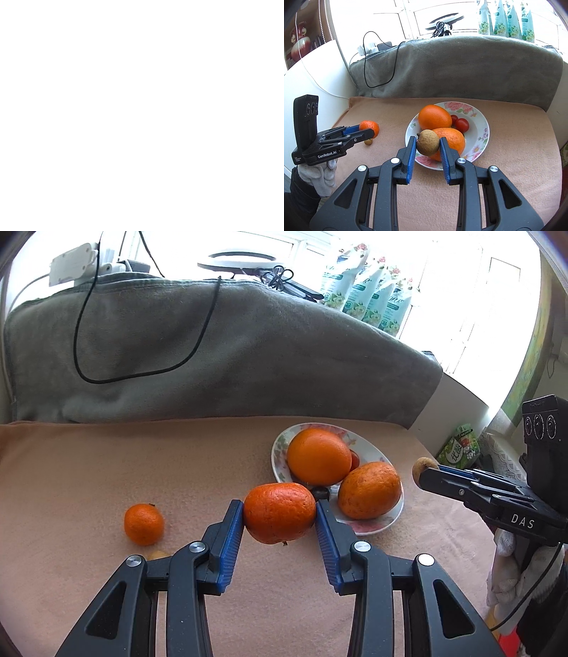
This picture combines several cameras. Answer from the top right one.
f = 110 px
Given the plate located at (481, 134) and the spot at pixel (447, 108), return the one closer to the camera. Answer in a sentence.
That's the plate located at (481, 134).
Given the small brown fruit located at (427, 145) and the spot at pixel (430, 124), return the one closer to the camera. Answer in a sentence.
That's the small brown fruit located at (427, 145).
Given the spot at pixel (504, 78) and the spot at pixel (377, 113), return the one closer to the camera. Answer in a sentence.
That's the spot at pixel (504, 78).
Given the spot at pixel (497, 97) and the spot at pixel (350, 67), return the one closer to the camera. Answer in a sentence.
That's the spot at pixel (497, 97).
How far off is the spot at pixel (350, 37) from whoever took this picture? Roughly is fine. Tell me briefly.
Looks like 376 millimetres.
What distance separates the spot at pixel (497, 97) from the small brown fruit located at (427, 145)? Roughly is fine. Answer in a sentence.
My estimate is 260 millimetres.
